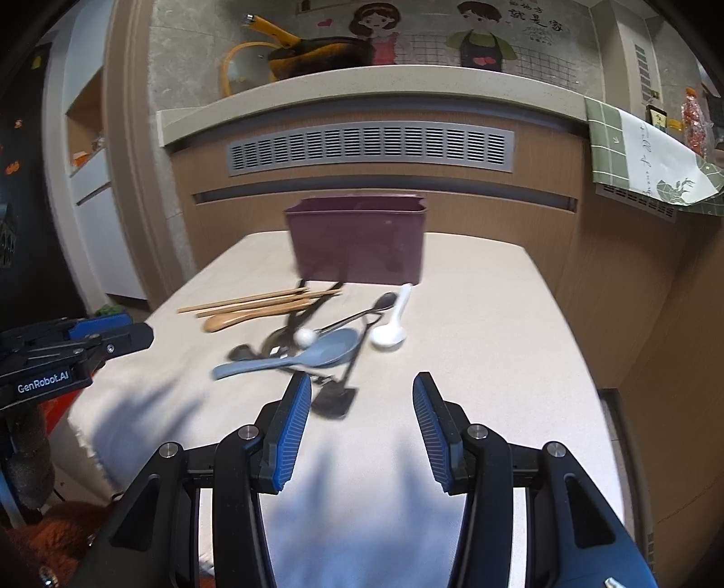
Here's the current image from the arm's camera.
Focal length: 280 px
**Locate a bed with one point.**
I can't spot any bed.

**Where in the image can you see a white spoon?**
(392, 328)

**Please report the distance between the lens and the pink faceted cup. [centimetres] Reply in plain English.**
I can't spot any pink faceted cup.

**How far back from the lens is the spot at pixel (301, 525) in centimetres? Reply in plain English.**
I'd say 13.6 cm.

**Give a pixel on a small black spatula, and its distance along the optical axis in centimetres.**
(335, 400), 22.3 cm

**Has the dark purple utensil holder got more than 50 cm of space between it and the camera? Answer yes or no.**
No

